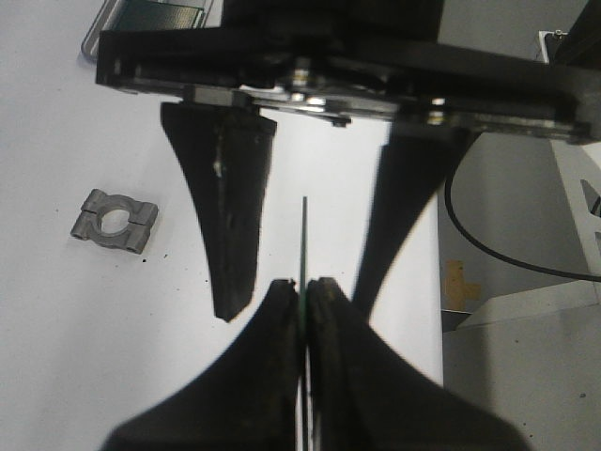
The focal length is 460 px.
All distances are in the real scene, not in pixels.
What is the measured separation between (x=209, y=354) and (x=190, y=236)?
0.09 meters

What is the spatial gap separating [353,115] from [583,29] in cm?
35.0

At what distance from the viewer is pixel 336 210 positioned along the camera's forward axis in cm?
36.1

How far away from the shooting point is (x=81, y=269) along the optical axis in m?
0.33

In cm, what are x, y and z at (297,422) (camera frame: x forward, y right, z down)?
(9.3, -0.1, 4.4)

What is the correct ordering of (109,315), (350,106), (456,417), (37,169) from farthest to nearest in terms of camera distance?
(37,169)
(109,315)
(350,106)
(456,417)

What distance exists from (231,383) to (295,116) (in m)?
0.35

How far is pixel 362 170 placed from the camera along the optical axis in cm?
38.0

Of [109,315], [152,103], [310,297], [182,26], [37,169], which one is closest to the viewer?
[310,297]

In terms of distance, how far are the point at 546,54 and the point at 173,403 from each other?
0.51 metres

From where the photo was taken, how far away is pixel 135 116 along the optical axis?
0.40m

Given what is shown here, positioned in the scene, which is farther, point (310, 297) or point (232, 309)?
point (232, 309)

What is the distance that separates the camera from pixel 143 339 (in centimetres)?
30.8

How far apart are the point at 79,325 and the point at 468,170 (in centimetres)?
120.6

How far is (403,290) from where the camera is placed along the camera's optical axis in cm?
33.1

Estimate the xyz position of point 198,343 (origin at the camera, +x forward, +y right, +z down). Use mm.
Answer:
(308, -68, 92)

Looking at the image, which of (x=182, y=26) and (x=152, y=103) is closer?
(x=152, y=103)

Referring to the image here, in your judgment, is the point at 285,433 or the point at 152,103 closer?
the point at 285,433

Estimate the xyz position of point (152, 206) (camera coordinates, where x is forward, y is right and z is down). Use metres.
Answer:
(0.343, -0.111, 0.001)

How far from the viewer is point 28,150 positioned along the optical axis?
0.38m

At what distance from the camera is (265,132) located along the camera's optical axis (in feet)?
0.51

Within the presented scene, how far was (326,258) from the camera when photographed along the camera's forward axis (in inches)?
13.42

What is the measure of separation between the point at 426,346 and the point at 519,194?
1112 mm
